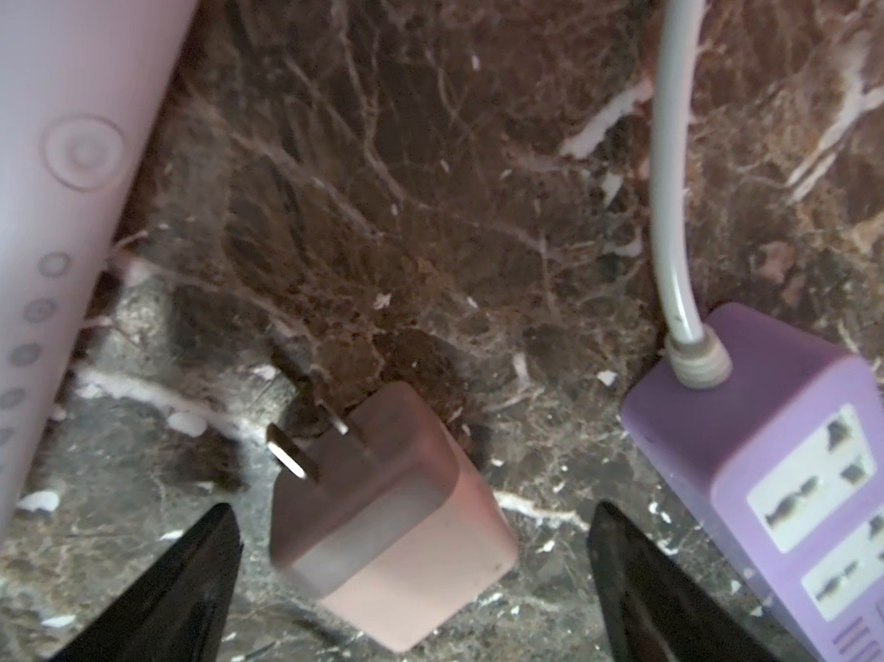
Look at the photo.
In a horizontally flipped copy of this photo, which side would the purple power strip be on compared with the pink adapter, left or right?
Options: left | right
left
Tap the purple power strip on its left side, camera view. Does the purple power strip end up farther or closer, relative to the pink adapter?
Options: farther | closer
farther
